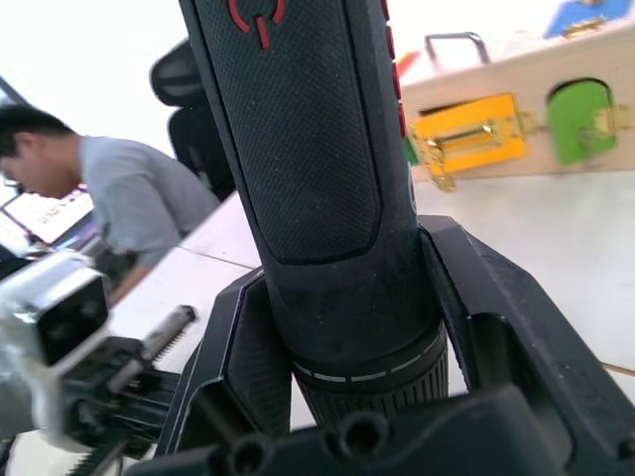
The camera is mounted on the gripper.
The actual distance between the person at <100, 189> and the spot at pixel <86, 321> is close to 0.890 m.
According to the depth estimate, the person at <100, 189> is 0.958 m from the camera.
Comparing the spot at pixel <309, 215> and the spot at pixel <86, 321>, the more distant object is the spot at pixel <86, 321>.
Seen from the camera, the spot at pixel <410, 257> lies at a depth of 0.073 m.
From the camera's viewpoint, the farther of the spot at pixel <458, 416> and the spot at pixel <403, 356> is the spot at pixel <403, 356>.
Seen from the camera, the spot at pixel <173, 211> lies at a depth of 1.033 m.
